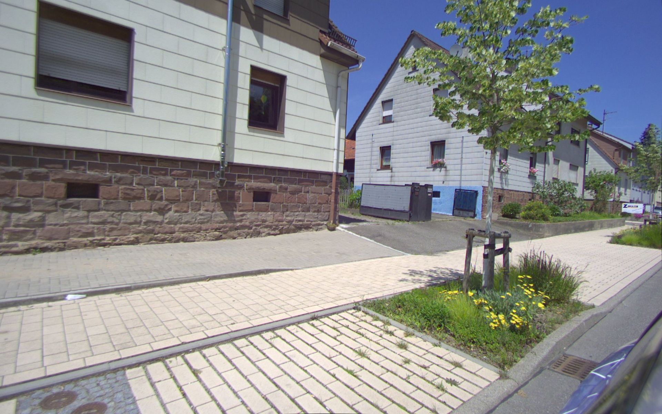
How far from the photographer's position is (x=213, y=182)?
311 inches

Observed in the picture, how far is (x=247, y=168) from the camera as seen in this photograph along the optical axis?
842 centimetres

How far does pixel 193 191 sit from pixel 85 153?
6.83 feet

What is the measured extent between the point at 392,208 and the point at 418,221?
117cm

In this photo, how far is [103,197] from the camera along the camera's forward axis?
6525 millimetres

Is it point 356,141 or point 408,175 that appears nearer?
point 408,175

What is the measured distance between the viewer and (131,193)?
6.83 m

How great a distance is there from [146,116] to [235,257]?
10.9ft

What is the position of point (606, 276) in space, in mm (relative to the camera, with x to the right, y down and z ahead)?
(5813, 1458, 7106)

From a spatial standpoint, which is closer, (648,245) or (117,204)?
(117,204)

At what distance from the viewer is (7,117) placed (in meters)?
5.60

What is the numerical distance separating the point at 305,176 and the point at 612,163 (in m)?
37.5

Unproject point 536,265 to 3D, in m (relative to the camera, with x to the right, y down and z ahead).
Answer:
(4.80, 1.37, 7.82)

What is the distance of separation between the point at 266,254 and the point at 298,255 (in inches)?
26.2

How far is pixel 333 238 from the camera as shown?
353 inches

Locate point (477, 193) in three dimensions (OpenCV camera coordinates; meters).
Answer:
(7.30, -0.44, 16.58)

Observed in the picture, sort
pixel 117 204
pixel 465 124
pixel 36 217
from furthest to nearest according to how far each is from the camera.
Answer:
pixel 117 204, pixel 36 217, pixel 465 124

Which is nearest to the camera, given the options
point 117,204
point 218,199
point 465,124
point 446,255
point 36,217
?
point 465,124

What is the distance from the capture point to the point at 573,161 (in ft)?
80.4

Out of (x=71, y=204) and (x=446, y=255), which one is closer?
(x=71, y=204)

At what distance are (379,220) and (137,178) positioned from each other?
8.52 metres

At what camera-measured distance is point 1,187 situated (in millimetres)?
5625

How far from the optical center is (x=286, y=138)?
9009mm
